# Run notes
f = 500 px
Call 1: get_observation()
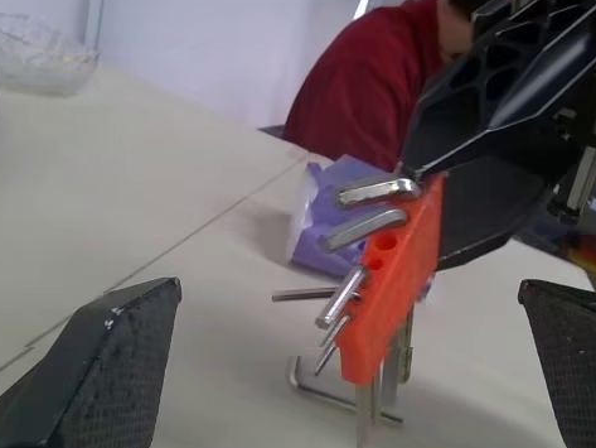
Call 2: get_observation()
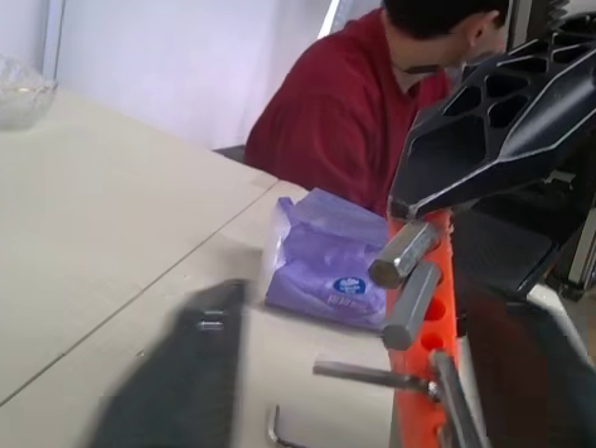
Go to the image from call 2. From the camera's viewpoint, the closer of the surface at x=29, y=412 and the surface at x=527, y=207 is the surface at x=527, y=207.
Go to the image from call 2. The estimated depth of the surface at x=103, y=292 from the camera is 31.4 cm.
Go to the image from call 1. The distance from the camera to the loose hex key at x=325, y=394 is 25.7 cm.
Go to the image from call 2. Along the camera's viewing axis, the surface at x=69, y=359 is 25.4 cm out.
